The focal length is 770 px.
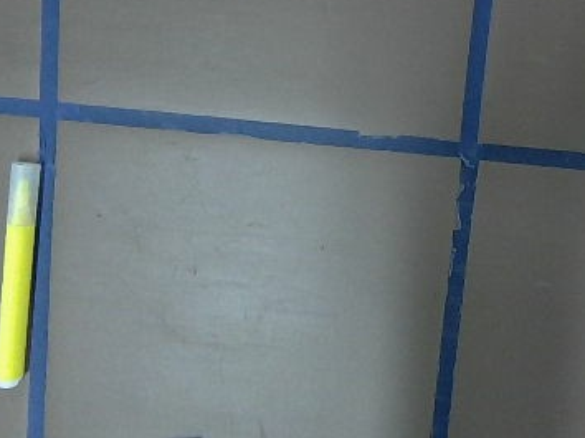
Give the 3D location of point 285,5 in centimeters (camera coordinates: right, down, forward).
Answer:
(-0.4, -11.9, 42.3)

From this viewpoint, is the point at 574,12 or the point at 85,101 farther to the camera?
the point at 85,101

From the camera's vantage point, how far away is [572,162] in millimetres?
421

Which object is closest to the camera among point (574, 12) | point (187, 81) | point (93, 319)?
point (574, 12)

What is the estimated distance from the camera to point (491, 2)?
0.41 metres

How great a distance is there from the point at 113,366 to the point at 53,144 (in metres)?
0.14

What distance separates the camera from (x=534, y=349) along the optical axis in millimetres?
444

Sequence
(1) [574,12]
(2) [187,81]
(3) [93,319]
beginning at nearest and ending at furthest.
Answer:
1. (1) [574,12]
2. (2) [187,81]
3. (3) [93,319]

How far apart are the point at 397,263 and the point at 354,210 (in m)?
0.04

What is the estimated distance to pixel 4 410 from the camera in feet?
1.61

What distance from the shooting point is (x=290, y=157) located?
44.0 cm

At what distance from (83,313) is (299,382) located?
13.4 cm

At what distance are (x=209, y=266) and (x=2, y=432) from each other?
16.5 centimetres

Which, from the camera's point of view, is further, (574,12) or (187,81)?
(187,81)

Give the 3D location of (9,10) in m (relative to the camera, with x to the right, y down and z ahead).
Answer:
(-0.158, -0.117, 0.442)

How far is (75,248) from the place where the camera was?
1.524ft

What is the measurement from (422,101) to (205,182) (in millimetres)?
132

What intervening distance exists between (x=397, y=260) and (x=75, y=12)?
22.9 centimetres

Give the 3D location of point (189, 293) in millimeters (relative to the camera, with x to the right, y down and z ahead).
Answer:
(-60, 43, 462)

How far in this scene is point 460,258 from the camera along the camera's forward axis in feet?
1.44

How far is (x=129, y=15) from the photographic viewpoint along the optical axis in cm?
43.5

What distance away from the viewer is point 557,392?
0.45m

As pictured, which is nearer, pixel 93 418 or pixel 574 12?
pixel 574 12
